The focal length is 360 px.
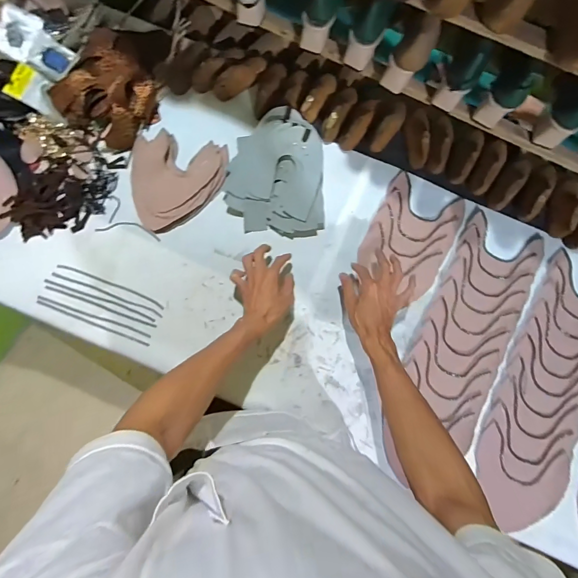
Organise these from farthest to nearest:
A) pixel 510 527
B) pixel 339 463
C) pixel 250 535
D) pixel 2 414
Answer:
pixel 2 414 → pixel 510 527 → pixel 339 463 → pixel 250 535

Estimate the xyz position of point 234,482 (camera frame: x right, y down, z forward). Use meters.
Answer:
(-0.054, 0.186, 0.383)

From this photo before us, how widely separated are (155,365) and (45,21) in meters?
0.768

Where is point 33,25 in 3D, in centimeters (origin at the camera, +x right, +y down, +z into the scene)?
(-54.9, -57.0, 71.0)

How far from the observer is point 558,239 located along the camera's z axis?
74.6 cm

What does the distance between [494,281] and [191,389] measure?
0.627 m

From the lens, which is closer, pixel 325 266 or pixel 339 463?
pixel 339 463

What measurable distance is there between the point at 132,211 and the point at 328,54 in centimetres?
52.3

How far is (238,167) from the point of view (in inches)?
28.75

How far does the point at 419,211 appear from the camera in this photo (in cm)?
75.2

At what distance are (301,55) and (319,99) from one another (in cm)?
14.4

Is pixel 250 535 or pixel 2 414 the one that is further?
pixel 2 414

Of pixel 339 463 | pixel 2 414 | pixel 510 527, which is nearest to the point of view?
pixel 339 463

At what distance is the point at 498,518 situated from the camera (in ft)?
2.339

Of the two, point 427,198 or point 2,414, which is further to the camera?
point 2,414

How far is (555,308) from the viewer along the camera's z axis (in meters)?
0.742

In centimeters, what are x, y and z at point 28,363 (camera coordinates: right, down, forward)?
(-104.0, 28.0, 149.3)

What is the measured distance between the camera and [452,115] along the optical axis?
674 millimetres

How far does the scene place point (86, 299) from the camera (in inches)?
28.70

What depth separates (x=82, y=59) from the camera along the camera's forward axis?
0.696m

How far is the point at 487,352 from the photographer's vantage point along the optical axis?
2.405 feet

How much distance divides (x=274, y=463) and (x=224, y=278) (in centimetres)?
39.3

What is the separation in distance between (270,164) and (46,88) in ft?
1.639
